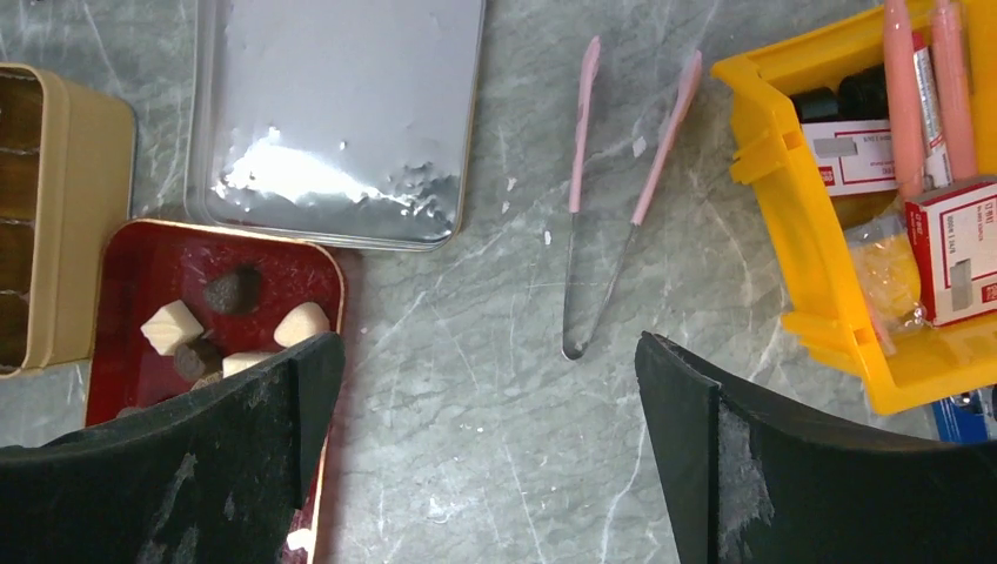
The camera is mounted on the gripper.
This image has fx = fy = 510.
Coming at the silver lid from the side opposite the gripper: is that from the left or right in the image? left
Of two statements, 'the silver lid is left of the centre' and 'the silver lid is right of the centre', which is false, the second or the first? the second
